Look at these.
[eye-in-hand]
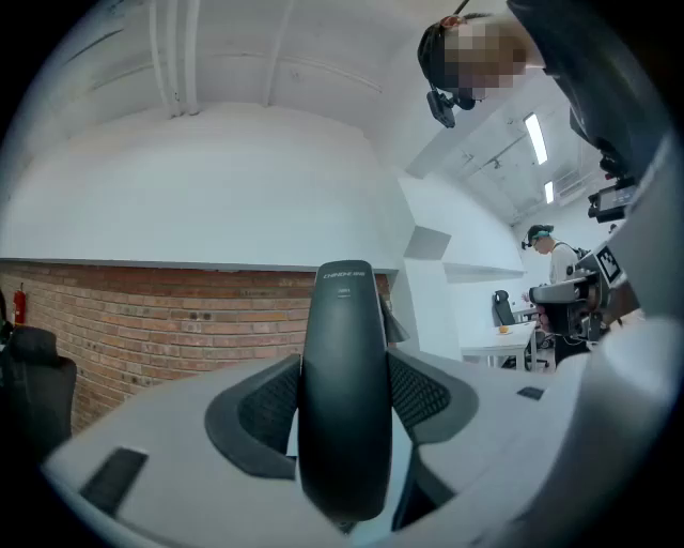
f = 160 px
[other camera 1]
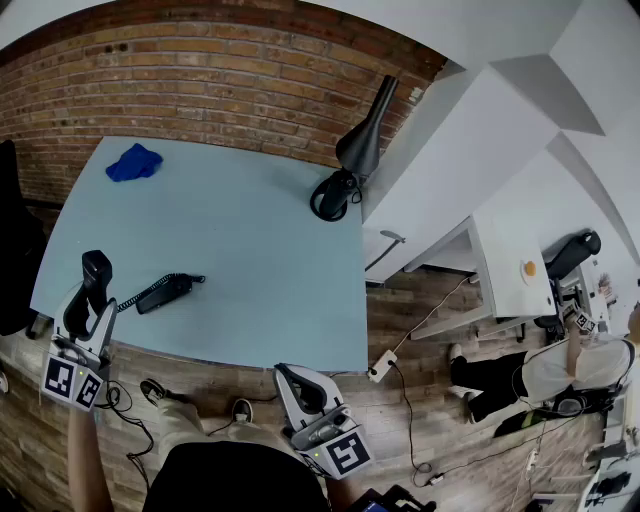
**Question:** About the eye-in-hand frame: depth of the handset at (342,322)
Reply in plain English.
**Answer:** 0.095 meters or so.

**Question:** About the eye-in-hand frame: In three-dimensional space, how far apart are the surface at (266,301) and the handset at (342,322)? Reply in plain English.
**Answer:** Just about 0.779 meters.

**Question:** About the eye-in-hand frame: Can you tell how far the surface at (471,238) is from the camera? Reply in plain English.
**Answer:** About 1.678 meters from the camera.

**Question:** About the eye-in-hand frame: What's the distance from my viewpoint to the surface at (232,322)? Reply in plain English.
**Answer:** Somewhere near 0.670 meters.

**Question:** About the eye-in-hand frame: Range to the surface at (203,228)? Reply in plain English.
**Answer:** The camera is 0.606 meters from the surface at (203,228).

